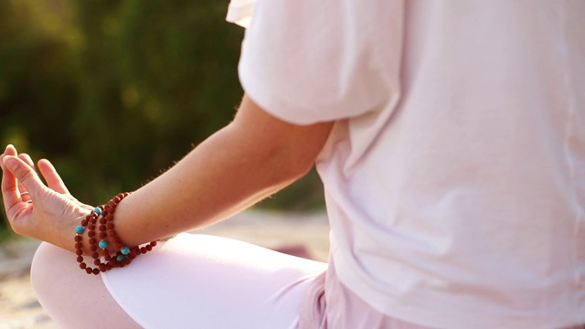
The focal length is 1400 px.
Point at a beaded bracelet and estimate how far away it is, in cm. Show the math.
Position in the image: (103, 238)
Edges: (100, 206), (110, 269)
Size in the image = sqrt((110 - 100)**2 + (269 - 206)**2) = 64 px
Real size ~ 7.0 cm
Depth = focal length * real size / size in the image = 1400 * 7.0 / 64 = 153.1 cm
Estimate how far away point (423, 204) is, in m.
1.355
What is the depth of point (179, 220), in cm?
147.1
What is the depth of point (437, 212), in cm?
135.1
